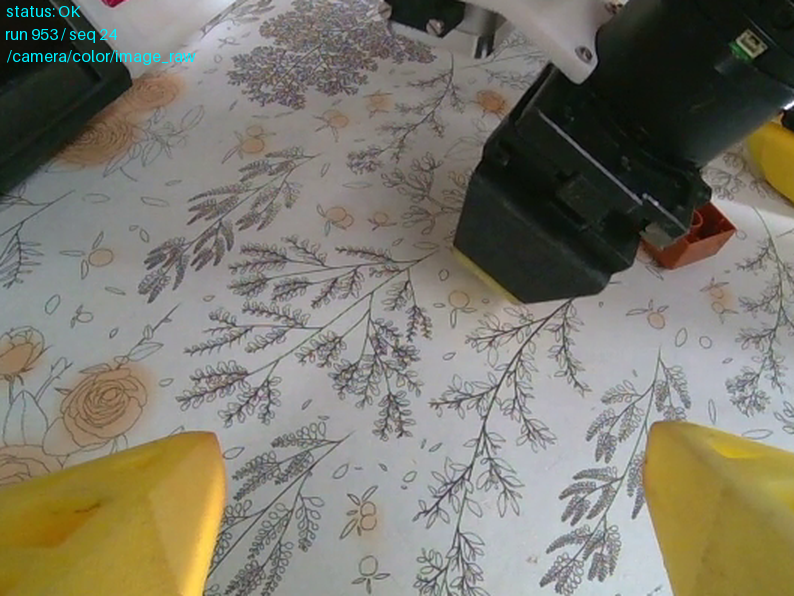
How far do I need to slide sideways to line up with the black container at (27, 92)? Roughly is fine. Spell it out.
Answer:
Left by sixteen centimetres.
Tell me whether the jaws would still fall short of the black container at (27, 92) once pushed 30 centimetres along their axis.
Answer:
No.
